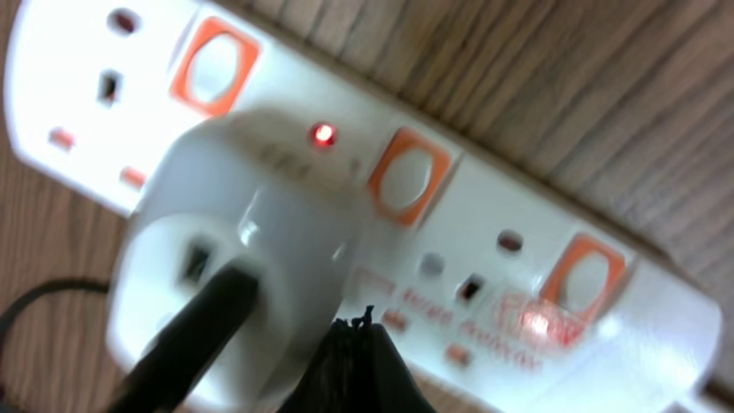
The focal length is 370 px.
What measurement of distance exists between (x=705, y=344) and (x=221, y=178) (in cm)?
12.9

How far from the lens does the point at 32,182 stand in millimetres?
146

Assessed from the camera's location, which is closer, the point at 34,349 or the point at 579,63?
the point at 579,63

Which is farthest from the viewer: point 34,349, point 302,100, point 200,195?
point 34,349

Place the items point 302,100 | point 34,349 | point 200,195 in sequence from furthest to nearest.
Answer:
point 34,349 → point 302,100 → point 200,195

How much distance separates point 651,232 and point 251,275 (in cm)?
11.8

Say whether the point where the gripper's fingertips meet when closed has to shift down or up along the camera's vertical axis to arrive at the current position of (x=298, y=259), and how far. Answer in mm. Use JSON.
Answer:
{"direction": "up", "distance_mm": 25}

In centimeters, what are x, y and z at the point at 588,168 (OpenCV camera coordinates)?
(6.6, -1.1, 10.8)

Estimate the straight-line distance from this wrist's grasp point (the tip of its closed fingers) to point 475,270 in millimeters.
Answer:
35

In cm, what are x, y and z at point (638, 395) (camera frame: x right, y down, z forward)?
(8.2, 5.7, 11.0)

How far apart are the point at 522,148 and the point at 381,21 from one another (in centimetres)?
5.4

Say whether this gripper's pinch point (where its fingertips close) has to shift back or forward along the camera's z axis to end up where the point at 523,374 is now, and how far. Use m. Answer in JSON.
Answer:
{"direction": "forward", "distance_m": 0.019}

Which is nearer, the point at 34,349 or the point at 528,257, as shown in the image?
the point at 528,257

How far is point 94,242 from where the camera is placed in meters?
0.153

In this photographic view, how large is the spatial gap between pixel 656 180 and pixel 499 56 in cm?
5.8

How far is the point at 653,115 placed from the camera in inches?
3.92

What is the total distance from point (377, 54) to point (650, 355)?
0.114 metres

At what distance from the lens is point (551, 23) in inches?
3.74

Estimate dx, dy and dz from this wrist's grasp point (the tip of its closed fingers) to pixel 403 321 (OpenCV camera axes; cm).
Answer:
(1.2, 0.0, 1.6)

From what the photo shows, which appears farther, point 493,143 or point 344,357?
point 493,143

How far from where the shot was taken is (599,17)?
9.3 cm

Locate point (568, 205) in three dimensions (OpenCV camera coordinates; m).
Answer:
(0.058, 0.000, 0.105)

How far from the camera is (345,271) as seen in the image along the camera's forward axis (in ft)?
0.244

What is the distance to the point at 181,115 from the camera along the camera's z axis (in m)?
0.096

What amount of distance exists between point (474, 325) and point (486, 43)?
0.079m

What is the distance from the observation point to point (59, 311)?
175mm

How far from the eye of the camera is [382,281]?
10.6cm
